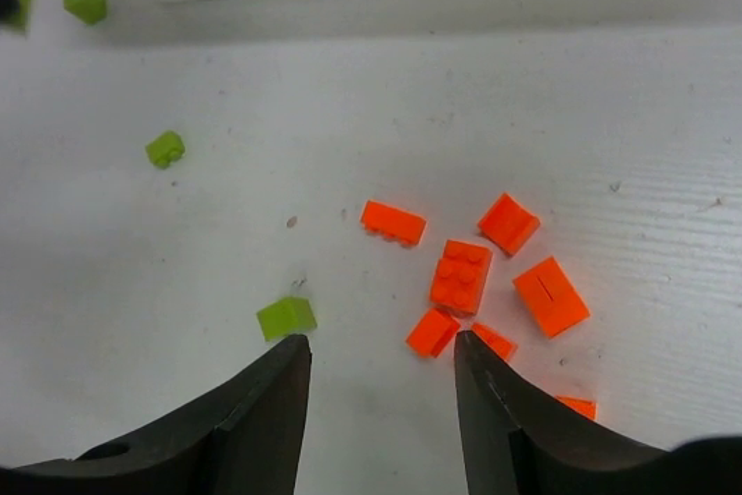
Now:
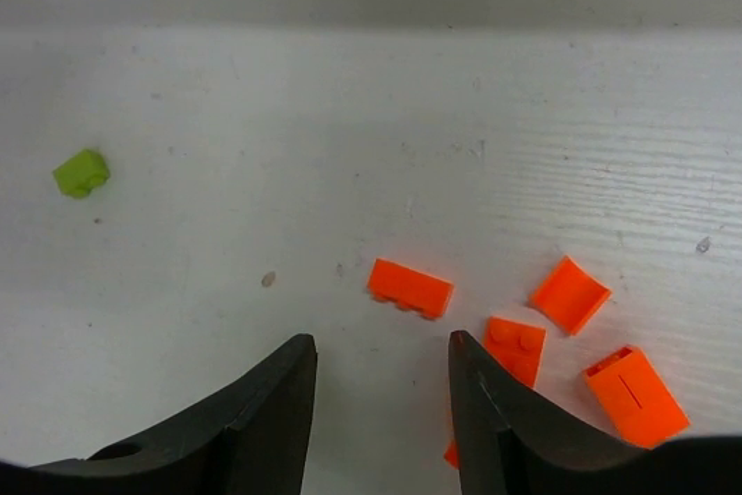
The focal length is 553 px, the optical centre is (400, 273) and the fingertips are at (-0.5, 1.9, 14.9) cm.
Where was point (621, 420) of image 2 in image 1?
[540, 314]
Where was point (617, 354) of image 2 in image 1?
[539, 264]
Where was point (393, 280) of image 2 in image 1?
[381, 218]
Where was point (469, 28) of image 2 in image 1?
[446, 33]
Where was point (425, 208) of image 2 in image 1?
[408, 165]
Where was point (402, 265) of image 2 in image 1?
[388, 205]
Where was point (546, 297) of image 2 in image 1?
[491, 225]
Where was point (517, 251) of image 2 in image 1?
[473, 194]
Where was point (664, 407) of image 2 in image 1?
[569, 299]
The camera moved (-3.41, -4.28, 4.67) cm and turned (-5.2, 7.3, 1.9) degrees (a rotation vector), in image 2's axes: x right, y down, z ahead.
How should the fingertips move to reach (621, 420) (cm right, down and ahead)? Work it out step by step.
Match in image 1: (540, 314)
Lens distortion: small
Without the rotation = (540, 314) rotated by (5.2, -7.3, -1.9) degrees = (467, 260)
Parallax in y = 260 - 420 = -160 px
Pixels from centre = 260 - 273 = -13 px
Depth = (focal length * move down - pixels from centre * move ahead) / parallax = (553 * (-4.28) - (-13) * 4.67) / (-160) = (-2366.84 - (-60.71)) / (-160) = -2306.13 / (-160) = 14.4 cm
Right of the camera = (x - centre x) * depth / focal length = (621 - 400) * 14.4 / 553 = 5.8 cm
Down from the camera = (y - centre y) * depth / focal length = (420 - 273) * 14.4 / 553 = 3.8 cm
From the fingertips = (right, down, depth) - fingertips = (5.8, 3.8, 14.4) - (-0.5, 1.9, 14.9) = (6.3, 1.9, -0.5) cm
Would closing now pinch that exact spot? no
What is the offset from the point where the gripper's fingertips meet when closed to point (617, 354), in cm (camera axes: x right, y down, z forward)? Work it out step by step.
Match in image 1: (539, 264)
Lens distortion: small
Without the rotation = (539, 264) rotated by (5.2, -7.3, -1.9) degrees = (465, 211)
Parallax in x = 465 - 617 = -152 px
Pixels from centre = 465 - 400 = 65 px
Depth = (focal length * move right - pixels from centre * move ahead) / parallax = (553 * (-3.41) - 65 * 4.67) / (-152) = (-1885.73 - 303.55) / (-152) = -2189.28 / (-152) = 14.4 cm
Right of the camera = (x - centre x) * depth / focal length = (617 - 400) * 14.4 / 553 = 5.7 cm
Down from the camera = (y - centre y) * depth / focal length = (354 - 273) * 14.4 / 553 = 2.1 cm
From the fingertips = (right, down, depth) - fingertips = (5.7, 2.1, 14.4) - (-0.5, 1.9, 14.9) = (6.2, 0.2, -0.5) cm
Would closing now pinch that exact spot? no
